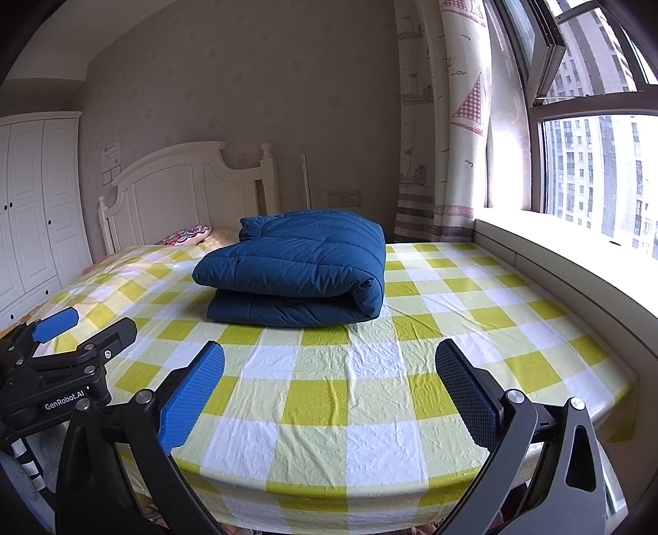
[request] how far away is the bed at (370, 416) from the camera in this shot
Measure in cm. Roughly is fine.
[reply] About 19 centimetres
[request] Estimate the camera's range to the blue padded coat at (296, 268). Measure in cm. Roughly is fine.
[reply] About 30 centimetres
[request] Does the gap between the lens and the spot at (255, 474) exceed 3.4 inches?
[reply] Yep
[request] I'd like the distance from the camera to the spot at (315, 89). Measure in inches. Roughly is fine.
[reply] About 44 inches
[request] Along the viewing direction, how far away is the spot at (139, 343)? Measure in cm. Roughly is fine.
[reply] About 30 centimetres
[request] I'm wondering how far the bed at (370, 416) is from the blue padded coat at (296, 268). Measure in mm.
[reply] About 185 millimetres
